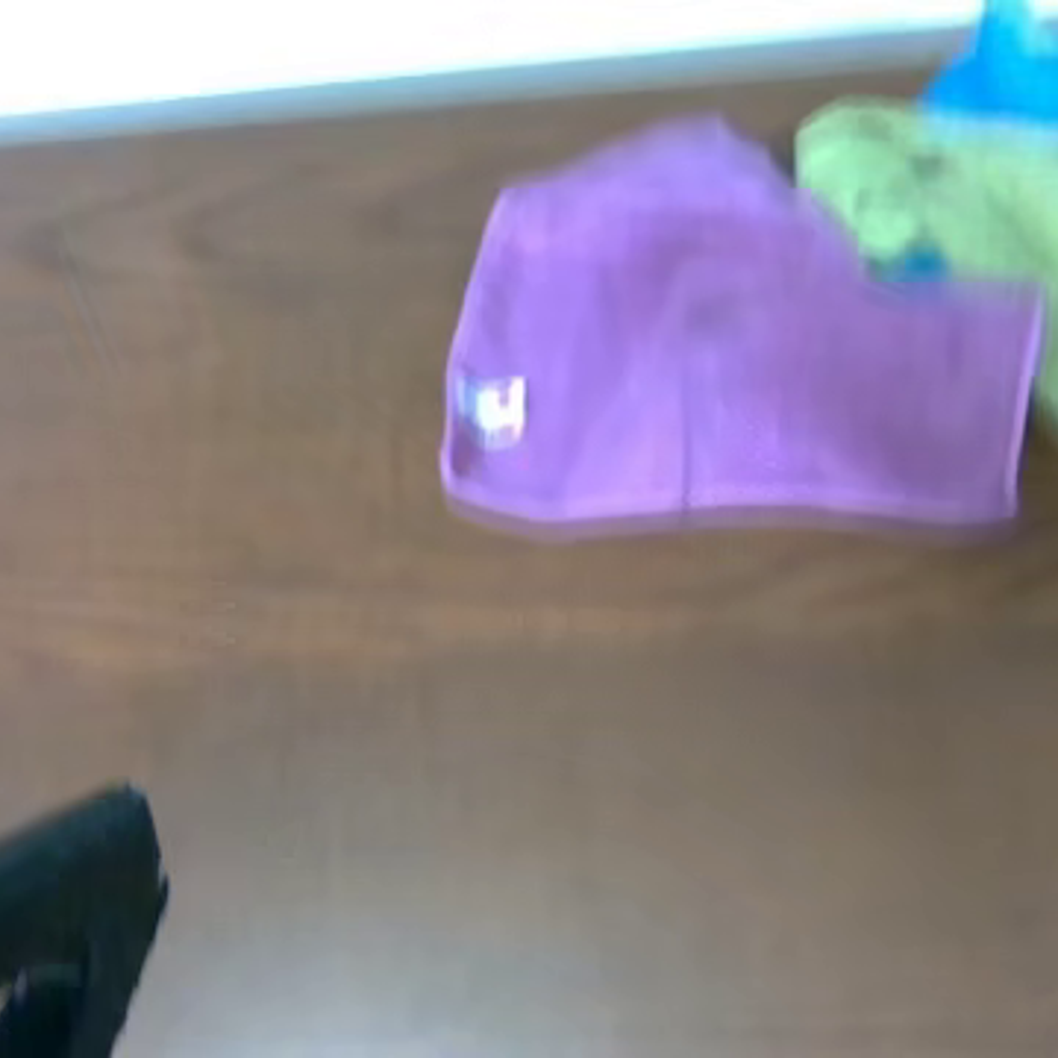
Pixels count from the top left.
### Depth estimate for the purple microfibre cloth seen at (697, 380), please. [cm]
Approximately 46.5 centimetres

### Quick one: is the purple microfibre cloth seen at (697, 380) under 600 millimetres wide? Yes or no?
Yes

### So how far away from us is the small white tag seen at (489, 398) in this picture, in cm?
Approximately 47.4 centimetres

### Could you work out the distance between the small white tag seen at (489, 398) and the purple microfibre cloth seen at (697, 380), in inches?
Approximately 4.1 inches

